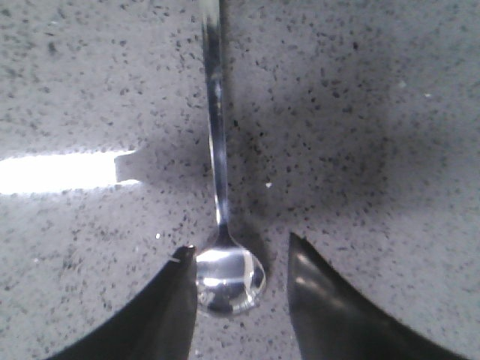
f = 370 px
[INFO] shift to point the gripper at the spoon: Left 0.7 cm, down 3.7 cm.
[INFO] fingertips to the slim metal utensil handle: Left 1.2 cm, up 0.8 cm, forward 5.5 cm.
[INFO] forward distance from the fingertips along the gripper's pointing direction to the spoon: 5.0 cm.
